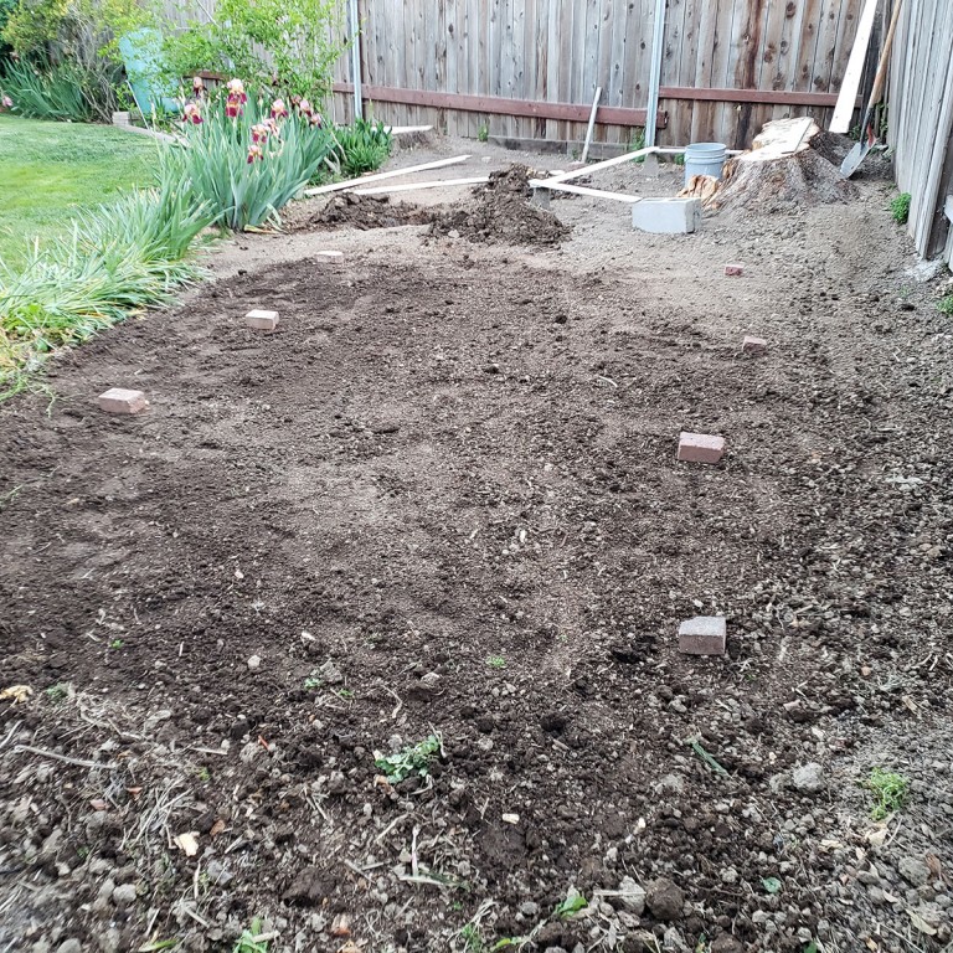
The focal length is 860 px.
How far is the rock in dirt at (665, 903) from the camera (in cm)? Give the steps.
Opposite edges: (665, 878), (665, 922)
True size ≈ 8.7 cm
Size in the image = 922 − 878 = 44 px
Depth = focal length × true size ÷ size in the image = 860 × 8.7 ÷ 44 = 170.0 cm
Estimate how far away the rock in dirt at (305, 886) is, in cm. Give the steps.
Opposite edges: (320, 868), (296, 906)
True size ≈ 9.1 cm
Size in the image = √((320 − 296)² + (906 − 868)²) = 45 px
Depth = focal length × true size ÷ size in the image = 860 × 9.1 ÷ 45 = 173.9 cm
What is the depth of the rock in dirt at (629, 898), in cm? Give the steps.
Opposite edges: (618, 885), (645, 906)
True size ≈ 6.7 cm
Size in the image = √((645 − 618)² + (906 − 885)²) = 34 px
Depth = focal length × true size ÷ size in the image = 860 × 6.7 ÷ 34 = 169.5 cm
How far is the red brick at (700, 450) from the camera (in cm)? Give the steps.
Opposite edges: (677, 446), (725, 451)
True size ≈ 18.5 cm
Size in the image = √((725 − 677)² + (451 − 446)²) = 48 px
Depth = focal length × true size ÷ size in the image = 860 × 18.5 ÷ 48 = 331.5 cm
